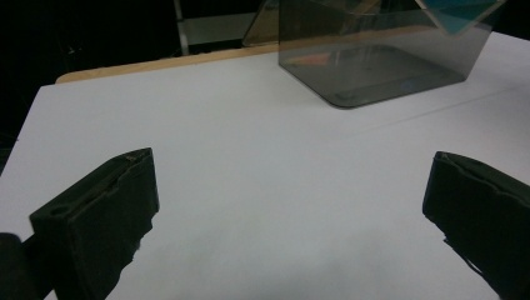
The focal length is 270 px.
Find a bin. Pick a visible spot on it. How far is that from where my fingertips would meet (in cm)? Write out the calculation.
Where the fingertips would meet: pixel (288, 168), depth ≈ 11.4 cm
Bin: pixel (376, 64), depth ≈ 28.2 cm
Ahead = object depth − fingertip depth = 28.2 − 11.4 = 16.8 cm
Right of the fingertips ≈ 10.7 cm
Down from the fingertips ≈ -9.7 cm
Straight-line distance = √(ahead² + right² + down²) = √(16.8² + 10.7² + (-9.7)²) = 22.2 cm
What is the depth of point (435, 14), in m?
0.275
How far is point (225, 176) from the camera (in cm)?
22.2
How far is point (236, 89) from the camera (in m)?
0.346
